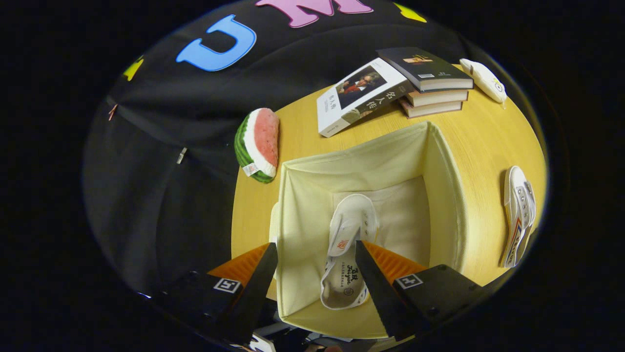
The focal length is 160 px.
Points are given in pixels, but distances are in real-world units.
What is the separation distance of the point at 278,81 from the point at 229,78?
0.707ft

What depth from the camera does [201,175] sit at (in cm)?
77.3

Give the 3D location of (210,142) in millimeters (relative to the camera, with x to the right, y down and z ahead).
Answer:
(-606, -263, 742)

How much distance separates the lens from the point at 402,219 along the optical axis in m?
0.26

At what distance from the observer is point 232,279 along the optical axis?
0.07 metres

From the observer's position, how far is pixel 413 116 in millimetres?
307

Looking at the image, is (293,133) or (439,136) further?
(293,133)

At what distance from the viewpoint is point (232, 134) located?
2.428 feet

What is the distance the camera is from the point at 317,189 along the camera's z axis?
0.28m

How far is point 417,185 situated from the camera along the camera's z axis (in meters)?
0.25

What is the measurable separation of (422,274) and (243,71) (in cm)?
75.8

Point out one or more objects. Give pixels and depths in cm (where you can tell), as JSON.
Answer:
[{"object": "open cream fabric storage box", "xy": [442, 166], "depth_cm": 12.9}, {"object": "watermelon-slice plush", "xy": [258, 144], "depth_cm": 42.7}, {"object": "white book", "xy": [362, 95], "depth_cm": 29.8}, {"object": "yellow wooden table", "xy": [488, 132]}, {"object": "white canvas shoe", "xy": [349, 244]}]

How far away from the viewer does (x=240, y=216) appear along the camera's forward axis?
56.5cm

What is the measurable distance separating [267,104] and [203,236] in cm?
84.8

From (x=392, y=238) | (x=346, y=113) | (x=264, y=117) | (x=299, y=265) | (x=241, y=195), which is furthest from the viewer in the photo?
(x=241, y=195)

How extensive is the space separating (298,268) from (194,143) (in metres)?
0.96

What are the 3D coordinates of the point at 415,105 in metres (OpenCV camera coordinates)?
(0.218, -0.195, 0.265)

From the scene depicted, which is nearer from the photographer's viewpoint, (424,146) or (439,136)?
(439,136)
